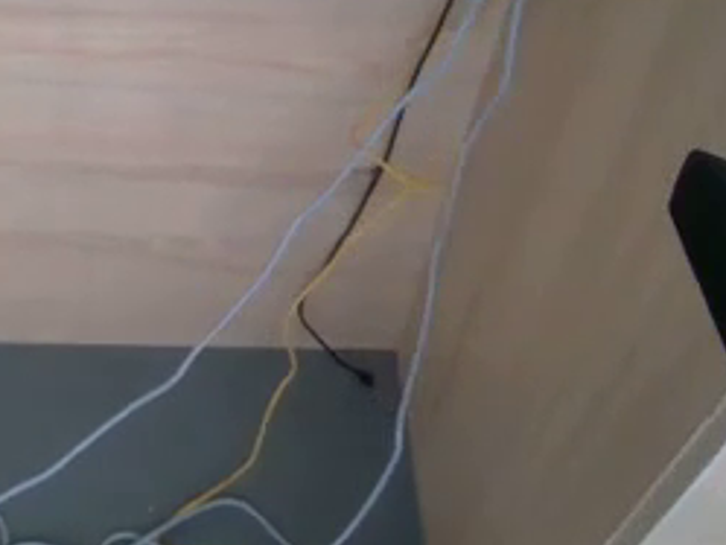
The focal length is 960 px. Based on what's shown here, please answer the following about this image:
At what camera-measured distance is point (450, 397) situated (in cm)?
111.6

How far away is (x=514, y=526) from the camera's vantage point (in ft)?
3.049

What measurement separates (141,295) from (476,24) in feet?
1.780

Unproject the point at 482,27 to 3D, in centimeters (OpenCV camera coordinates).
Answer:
(11.7, -23.5, 95.3)

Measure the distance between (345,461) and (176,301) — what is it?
29.2cm

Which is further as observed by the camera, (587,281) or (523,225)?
(523,225)

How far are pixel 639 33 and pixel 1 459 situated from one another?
884 mm

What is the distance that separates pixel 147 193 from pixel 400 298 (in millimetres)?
359

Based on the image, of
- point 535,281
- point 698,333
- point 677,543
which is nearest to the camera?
point 698,333

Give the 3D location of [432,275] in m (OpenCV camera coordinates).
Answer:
(0.084, 0.004, 1.169)

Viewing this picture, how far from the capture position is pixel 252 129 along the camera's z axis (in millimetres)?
1033

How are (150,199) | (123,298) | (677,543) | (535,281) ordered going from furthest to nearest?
(123,298) > (150,199) > (535,281) > (677,543)

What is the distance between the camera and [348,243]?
3.860 ft

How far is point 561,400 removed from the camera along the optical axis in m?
0.830

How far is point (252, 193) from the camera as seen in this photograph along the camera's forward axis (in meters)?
1.106

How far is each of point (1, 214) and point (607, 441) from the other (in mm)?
704

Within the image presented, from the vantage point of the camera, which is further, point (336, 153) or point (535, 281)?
point (336, 153)

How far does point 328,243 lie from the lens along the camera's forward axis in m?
1.175

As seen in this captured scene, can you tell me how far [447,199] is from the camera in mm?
1110

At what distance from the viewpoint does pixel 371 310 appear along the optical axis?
1.273 m

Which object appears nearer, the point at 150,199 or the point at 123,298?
the point at 150,199

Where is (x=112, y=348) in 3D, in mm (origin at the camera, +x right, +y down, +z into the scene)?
(-330, 104, 1286)

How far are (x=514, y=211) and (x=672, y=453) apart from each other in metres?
0.316
